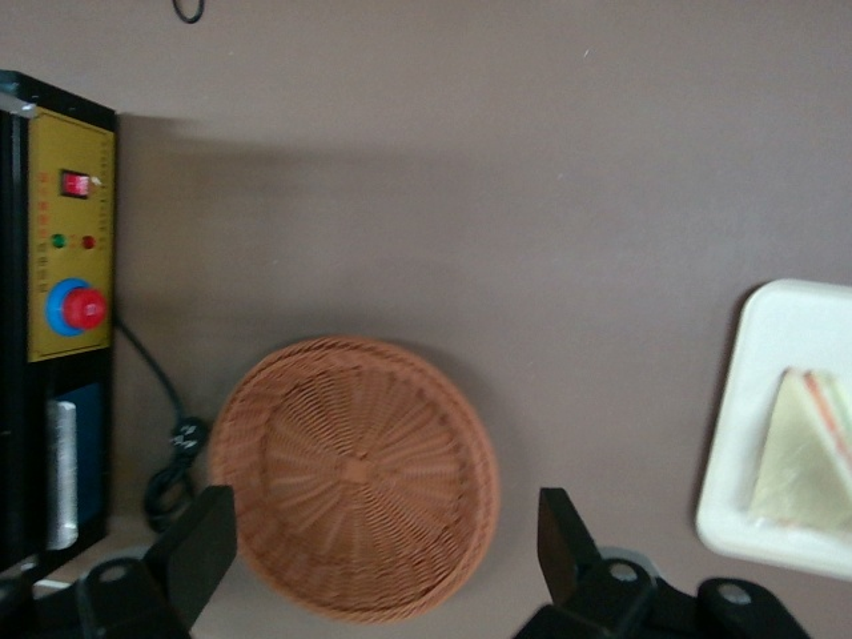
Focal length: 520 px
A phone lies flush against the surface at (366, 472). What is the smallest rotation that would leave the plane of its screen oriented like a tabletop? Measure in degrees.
2 degrees
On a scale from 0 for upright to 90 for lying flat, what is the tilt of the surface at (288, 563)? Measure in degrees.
37 degrees
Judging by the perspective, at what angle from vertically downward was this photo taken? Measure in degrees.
11 degrees
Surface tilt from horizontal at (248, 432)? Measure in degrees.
58 degrees
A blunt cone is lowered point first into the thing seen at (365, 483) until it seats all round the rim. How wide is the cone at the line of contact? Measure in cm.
27cm
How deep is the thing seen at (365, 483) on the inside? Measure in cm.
5cm
